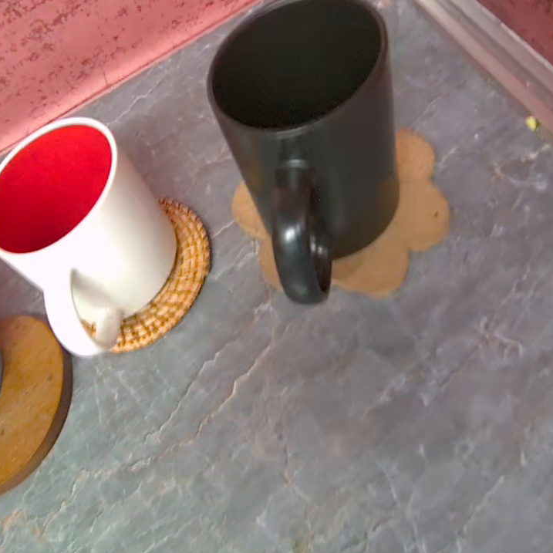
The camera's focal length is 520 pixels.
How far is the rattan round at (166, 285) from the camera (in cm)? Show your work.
Real span ≈ 9.0 cm
Opposite edges: (146, 345), (193, 210)
Span in pixels = √((193 − 146)² + (345 − 210)²) = 143 px
Distance = focal length × real span / span in pixels = 520 × 9.0 / 143 = 32.7 cm
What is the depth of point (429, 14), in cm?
36.0
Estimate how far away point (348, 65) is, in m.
0.259
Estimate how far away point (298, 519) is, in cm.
24.4
